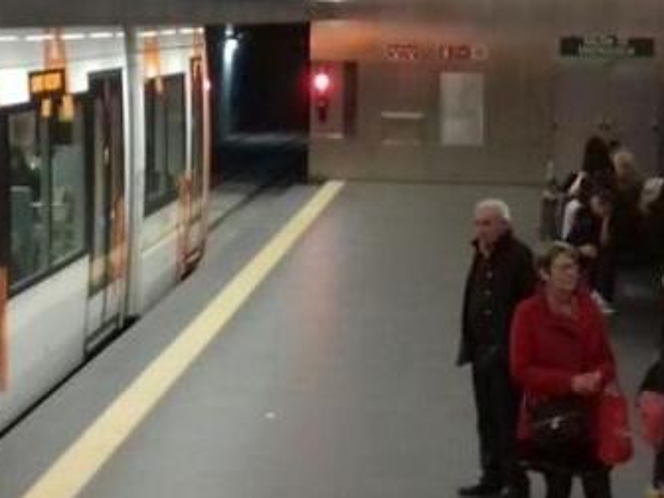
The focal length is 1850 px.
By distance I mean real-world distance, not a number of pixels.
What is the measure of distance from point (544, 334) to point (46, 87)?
4764mm

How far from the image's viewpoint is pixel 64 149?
36.7ft

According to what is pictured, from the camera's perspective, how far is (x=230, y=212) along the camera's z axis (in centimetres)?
2438

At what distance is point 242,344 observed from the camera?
40.1 feet

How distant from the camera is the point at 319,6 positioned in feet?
78.9

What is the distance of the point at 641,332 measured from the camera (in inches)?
530

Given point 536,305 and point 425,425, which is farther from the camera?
point 425,425

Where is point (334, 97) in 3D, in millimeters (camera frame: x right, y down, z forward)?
(42, -2290, 28053)

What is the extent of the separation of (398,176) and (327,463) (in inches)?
765

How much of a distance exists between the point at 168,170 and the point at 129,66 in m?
2.07

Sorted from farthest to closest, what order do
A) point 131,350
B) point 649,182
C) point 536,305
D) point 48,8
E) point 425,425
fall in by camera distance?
point 649,182, point 131,350, point 425,425, point 48,8, point 536,305

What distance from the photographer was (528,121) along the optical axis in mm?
28240

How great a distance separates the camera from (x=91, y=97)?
12073 millimetres

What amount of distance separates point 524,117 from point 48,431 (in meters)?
19.7

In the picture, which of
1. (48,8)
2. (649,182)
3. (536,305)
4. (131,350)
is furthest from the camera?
(649,182)

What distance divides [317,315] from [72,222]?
9.31 ft

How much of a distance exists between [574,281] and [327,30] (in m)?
21.5

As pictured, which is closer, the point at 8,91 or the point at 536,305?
the point at 536,305

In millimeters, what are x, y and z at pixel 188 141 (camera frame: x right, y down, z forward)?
(-1275, -960, 16412)

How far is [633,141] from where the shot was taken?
2782 cm

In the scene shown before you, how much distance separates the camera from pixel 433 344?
41.4 feet

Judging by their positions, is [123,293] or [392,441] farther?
[123,293]

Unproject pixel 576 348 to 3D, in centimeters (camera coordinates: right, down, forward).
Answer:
(86, 35, 666)
